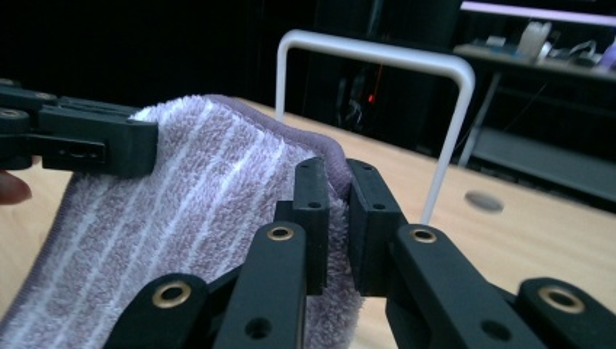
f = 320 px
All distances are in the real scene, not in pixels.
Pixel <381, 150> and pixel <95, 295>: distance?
The distance separating pixel <381, 150> and pixel <95, 295> is roughly 49.2cm.

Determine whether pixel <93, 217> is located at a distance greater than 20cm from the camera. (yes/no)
no

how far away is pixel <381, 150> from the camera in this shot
The camera is separated from pixel <381, 150> by 55.6cm.

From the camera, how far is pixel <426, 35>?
The depth of pixel <426, 35> is 157.8cm.

